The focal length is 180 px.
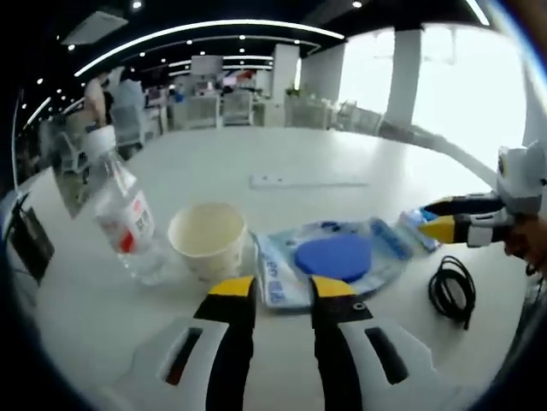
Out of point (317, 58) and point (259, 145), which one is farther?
point (317, 58)

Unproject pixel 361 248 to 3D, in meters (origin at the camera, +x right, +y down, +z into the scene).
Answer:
(0.112, 0.065, 0.227)

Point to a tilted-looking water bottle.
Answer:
(125, 220)

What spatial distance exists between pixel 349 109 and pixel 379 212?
8.637 ft

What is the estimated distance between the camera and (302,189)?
369 millimetres

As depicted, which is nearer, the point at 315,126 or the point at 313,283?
the point at 313,283

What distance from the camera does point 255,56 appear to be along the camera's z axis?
448.4 cm

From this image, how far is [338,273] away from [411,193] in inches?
14.98

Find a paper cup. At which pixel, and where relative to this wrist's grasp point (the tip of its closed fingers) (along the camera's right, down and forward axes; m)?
(208, 241), offset (-0.069, -0.011, 0.042)

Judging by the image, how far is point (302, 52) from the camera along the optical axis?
444.3 cm

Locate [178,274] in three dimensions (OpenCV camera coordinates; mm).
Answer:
(-125, 89, 183)

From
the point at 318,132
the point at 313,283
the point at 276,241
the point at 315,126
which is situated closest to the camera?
the point at 313,283

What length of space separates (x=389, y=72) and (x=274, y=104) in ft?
6.951

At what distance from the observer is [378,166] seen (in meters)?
0.543

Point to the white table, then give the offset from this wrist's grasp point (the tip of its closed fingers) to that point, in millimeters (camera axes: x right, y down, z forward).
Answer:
(256, 154), offset (-68, -187, 395)

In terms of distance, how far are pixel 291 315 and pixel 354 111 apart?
273.4cm

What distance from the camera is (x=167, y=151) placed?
0.526 metres

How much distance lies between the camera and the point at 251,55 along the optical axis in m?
4.460

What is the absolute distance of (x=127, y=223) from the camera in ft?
0.378

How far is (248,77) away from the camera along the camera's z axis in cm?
485.0

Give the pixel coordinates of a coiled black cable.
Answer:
[450, 292]
